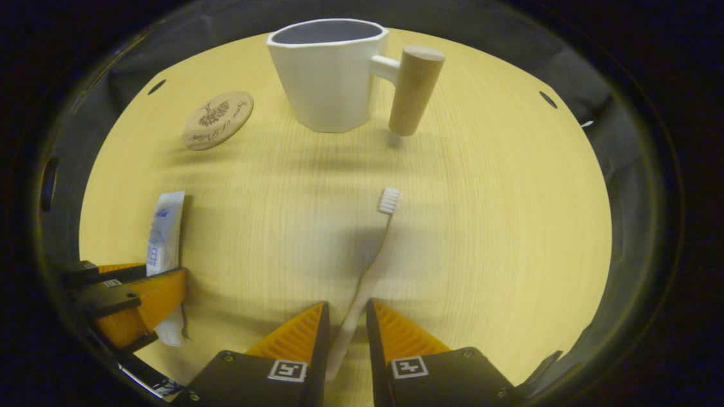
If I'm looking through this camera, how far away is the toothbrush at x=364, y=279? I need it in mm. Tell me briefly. Approximately 141 millimetres.
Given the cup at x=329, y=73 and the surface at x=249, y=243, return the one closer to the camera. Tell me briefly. The cup at x=329, y=73, it seems.
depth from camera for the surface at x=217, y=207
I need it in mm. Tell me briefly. 148 millimetres from the camera.
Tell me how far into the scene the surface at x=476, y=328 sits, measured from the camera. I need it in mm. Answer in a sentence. Its depth is about 134 millimetres.
